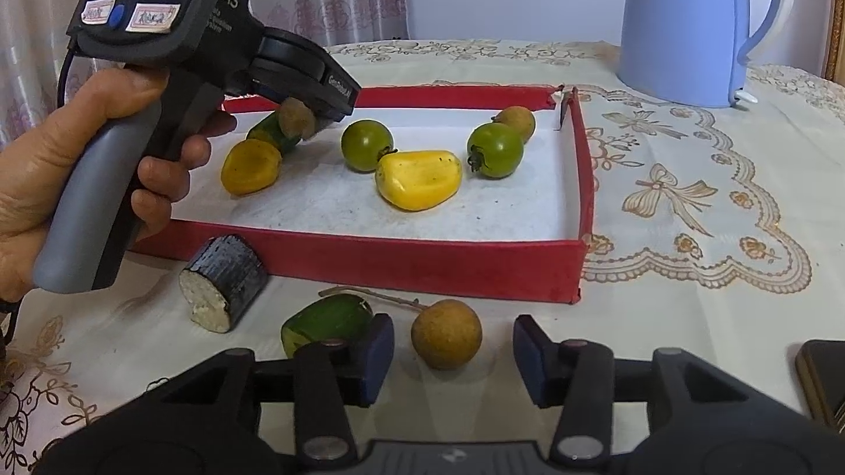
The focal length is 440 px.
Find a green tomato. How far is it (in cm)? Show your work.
Position in the image: (496, 148)
Endpoints: (468, 141), (521, 158)
Span in pixels = √((521 - 468)² + (158 - 141)²) = 56 px
Physical span ≈ 3.4 cm
Depth = focal length × physical span / span in pixels = 440 × 3.4 / 56 = 26.7 cm
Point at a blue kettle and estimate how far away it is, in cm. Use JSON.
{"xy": [687, 41], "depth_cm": 36.6}
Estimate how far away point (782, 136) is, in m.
0.33
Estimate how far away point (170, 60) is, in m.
0.12
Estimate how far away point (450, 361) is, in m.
0.15
